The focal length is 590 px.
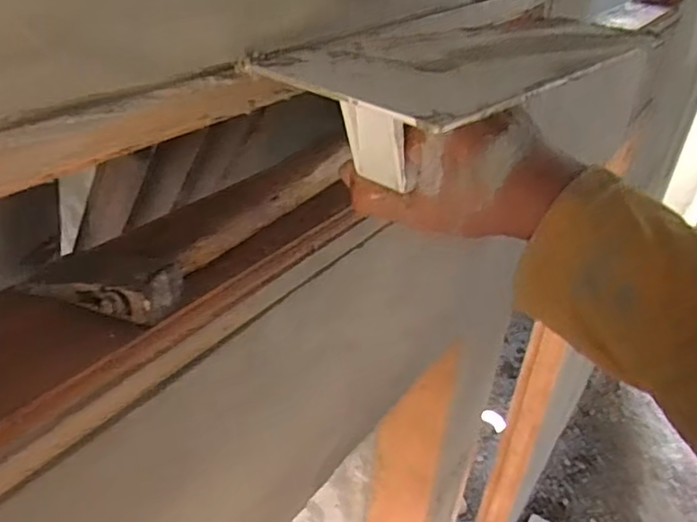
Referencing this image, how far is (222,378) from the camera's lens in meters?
0.344

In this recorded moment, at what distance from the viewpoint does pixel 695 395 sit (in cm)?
26.6

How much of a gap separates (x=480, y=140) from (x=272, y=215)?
0.488 ft

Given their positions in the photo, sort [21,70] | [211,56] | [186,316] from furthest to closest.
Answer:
1. [186,316]
2. [211,56]
3. [21,70]

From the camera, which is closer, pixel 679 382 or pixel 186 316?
pixel 679 382

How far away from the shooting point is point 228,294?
0.338m

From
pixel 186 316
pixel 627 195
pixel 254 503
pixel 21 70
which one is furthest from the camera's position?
pixel 254 503

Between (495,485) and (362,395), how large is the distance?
186.7cm

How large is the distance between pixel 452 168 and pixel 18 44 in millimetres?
181

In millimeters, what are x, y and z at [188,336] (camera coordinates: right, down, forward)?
(-85, 40, 312)

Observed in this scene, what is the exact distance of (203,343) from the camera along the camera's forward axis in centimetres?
31.9

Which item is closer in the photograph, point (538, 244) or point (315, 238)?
point (538, 244)

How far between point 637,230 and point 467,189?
0.255ft

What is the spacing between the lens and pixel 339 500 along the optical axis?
1178 millimetres

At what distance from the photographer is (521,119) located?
0.982 feet

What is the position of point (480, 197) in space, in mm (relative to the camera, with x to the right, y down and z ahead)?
(63, -30, 286)

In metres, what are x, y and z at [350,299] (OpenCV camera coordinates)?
(0.001, 0.030, 0.460)

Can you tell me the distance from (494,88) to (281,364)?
0.224 metres

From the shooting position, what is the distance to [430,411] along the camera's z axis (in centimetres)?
87.7

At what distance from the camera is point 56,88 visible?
201 mm

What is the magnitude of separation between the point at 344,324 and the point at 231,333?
0.476 feet

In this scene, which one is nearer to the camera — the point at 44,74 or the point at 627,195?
the point at 44,74

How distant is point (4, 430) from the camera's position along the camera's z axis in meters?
0.242
